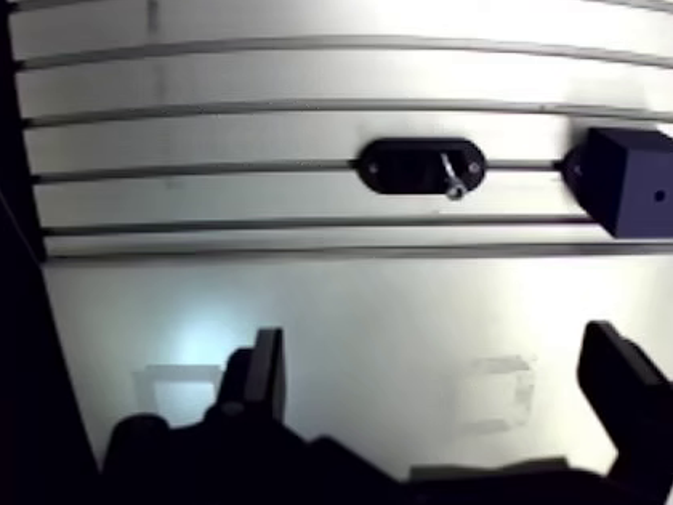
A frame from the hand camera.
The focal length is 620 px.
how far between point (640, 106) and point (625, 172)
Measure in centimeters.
9.3
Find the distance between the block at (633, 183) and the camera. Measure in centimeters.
43.8
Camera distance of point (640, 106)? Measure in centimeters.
48.2
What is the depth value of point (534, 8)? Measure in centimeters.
44.5
